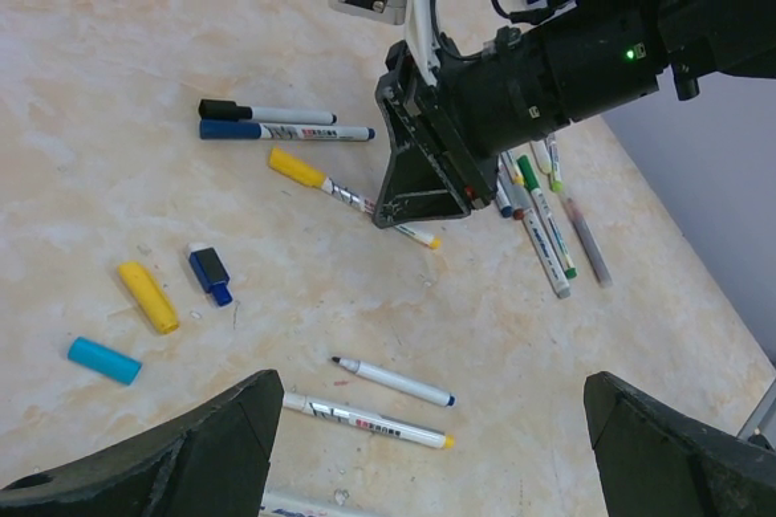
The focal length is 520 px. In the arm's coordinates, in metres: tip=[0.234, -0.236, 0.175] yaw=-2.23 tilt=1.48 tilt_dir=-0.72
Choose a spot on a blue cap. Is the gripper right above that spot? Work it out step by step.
Blue cap: at (89, 354)
Where the gripper would land: (284, 504)
Error right in the image: about -0.106 m
Error up in the image: about 0.055 m
Image right, in the arm's axes = (cos(yaw), sin(yaw)) = (cos(-2.23), sin(-2.23)) = (-0.612, -0.790)
Image up, in the arm's axes = (-sin(yaw), cos(yaw)) = (0.790, -0.612)
Move = error right * image right + error up * image up = -0.106 * (-0.612, -0.790) + 0.055 * (0.790, -0.612) = (0.108, 0.050) m
Target = tip + move = (0.234, -0.236) + (0.108, 0.050) = (0.342, -0.186) m
Length of the move = sqrt(0.108^2 + 0.050^2) = 0.119 m
Lined up (within 0.02 m)? 0.119 >= 0.02, so no
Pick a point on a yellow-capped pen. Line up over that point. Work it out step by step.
Yellow-capped pen: at (289, 166)
Where the gripper would land: (284, 504)
Error right in the image: about -0.036 m
Error up in the image: about 0.225 m
Image right, in the arm's axes = (cos(yaw), sin(yaw)) = (cos(-2.23), sin(-2.23)) = (-0.612, -0.790)
Image up, in the arm's axes = (-sin(yaw), cos(yaw)) = (0.790, -0.612)
Move = error right * image right + error up * image up = -0.036 * (-0.612, -0.790) + 0.225 * (0.790, -0.612) = (0.200, -0.109) m
Target = tip + move = (0.234, -0.236) + (0.200, -0.109) = (0.434, -0.345) m
Length of the move = sqrt(0.200^2 + (-0.109)^2) = 0.228 m
Lined up before the move (within 0.02 m)? 0.228 >= 0.02, so no
